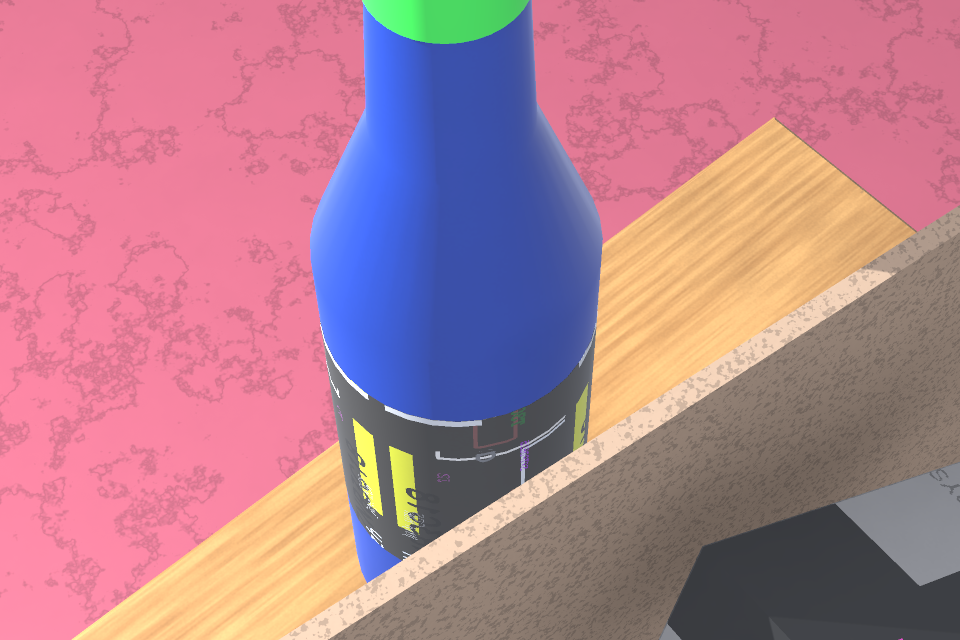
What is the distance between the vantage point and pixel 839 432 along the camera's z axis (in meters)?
0.369

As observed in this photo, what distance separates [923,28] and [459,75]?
1620 mm

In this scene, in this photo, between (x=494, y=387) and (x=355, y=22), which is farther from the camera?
(x=355, y=22)

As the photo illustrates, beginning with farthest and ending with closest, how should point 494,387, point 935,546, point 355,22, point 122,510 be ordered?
1. point 355,22
2. point 122,510
3. point 494,387
4. point 935,546

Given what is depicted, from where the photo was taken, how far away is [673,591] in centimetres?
37.8

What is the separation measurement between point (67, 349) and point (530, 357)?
1.336 metres

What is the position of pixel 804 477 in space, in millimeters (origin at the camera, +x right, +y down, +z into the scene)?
(68, 33, 377)

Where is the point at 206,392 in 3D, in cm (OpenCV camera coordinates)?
(-24.6, 6.5, 160.8)

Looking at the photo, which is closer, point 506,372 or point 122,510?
point 506,372

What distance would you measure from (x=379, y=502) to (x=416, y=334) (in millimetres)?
79

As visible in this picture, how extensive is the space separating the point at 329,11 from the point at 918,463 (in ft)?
4.917

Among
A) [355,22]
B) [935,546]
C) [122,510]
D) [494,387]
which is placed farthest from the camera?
[355,22]

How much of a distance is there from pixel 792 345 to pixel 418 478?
108 millimetres

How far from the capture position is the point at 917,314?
0.345 m

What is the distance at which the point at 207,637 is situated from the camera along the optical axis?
0.467m

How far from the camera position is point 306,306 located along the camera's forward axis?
165.7cm

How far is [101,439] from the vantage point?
5.194ft

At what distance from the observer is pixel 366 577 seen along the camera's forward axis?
1.546ft

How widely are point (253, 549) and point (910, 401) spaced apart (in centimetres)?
18.7

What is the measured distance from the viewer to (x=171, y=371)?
1621mm

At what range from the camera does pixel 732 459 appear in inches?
13.41

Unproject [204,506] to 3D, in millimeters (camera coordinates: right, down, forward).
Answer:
(-238, 161, 1546)
